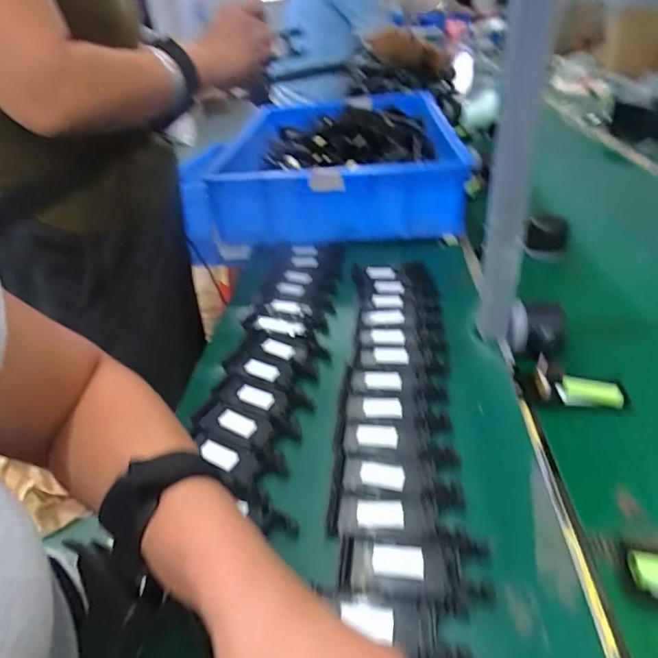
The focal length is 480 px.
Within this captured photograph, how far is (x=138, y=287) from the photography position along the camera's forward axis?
2.173 feet

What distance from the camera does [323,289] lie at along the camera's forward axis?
2.260ft

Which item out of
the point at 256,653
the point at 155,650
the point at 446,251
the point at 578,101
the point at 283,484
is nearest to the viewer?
the point at 256,653

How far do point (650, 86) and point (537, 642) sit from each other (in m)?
1.291

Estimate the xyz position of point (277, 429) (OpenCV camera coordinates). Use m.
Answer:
(-0.048, 0.094, 0.454)

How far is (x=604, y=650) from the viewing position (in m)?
0.295

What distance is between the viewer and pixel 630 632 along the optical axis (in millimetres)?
309

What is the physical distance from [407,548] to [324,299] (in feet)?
1.209

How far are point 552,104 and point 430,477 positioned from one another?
5.364 feet

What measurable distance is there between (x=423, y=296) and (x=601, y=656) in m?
0.416

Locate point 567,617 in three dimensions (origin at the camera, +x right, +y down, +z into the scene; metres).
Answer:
(0.152, 0.183, 0.308)

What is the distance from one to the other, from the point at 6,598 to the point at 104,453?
0.307 feet

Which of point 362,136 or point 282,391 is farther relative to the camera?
point 362,136

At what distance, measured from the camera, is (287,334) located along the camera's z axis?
0.580 m

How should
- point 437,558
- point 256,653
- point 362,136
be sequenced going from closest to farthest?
point 256,653, point 437,558, point 362,136

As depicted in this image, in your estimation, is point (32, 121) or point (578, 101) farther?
point (578, 101)

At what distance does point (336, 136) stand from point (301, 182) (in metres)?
0.437

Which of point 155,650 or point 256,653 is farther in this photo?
point 155,650

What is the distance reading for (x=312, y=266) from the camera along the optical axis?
73.8 cm

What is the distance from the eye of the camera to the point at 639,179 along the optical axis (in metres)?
1.251

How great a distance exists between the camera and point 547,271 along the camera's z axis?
733mm

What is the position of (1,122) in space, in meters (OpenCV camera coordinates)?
(-0.334, -0.211, 0.494)

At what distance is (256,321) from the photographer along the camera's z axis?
610 millimetres
